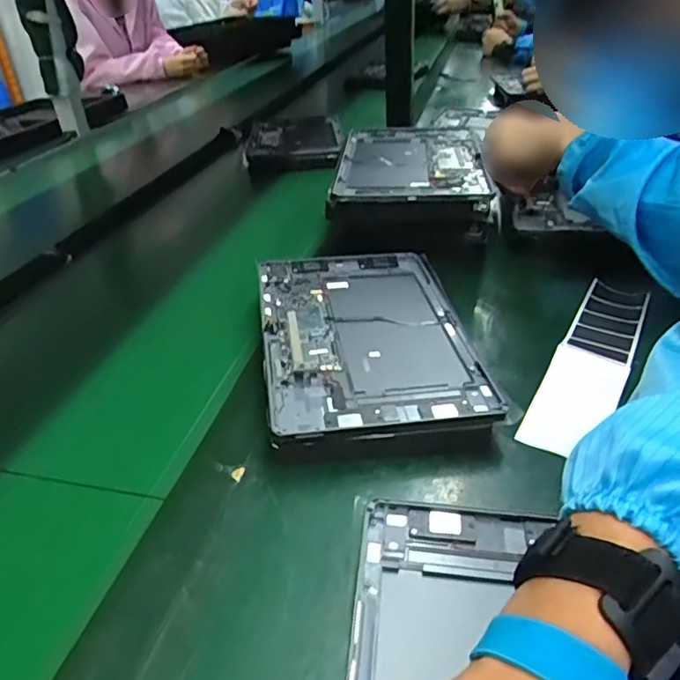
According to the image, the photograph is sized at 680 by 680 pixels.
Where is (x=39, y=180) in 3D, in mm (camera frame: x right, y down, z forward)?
(-603, -321, 1155)

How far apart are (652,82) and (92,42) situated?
1548 millimetres

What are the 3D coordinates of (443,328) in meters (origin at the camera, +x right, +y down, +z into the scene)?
(0.089, -0.009, 0.494)

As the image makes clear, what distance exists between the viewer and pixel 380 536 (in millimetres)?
323

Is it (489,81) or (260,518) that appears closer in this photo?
(260,518)

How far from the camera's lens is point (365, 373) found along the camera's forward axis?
450mm

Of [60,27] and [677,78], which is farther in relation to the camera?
[60,27]

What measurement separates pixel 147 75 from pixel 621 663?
5.940ft

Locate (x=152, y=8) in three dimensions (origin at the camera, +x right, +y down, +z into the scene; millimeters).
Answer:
(-570, -1009, 1752)

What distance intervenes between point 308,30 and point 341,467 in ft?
7.262

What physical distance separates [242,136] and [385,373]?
804 mm

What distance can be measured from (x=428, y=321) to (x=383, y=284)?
0.076m

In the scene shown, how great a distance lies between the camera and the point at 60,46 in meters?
1.074

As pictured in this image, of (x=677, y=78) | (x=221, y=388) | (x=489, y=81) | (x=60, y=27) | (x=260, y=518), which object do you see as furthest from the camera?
(x=489, y=81)

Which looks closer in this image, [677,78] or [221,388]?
[221,388]

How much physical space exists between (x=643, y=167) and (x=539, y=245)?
170mm

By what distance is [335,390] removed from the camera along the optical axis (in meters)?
0.427

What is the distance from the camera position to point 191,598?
318mm

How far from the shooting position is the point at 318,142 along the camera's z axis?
1.032 metres

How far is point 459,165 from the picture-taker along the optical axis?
2.132ft

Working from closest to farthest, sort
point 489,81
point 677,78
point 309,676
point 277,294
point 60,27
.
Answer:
point 309,676, point 277,294, point 677,78, point 60,27, point 489,81

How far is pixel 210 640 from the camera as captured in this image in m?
0.300

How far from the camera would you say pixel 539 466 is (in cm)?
40.1
